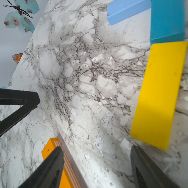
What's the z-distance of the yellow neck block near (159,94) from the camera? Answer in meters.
0.093 m
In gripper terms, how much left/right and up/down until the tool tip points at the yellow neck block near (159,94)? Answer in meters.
0.057 m right, 0.045 m up
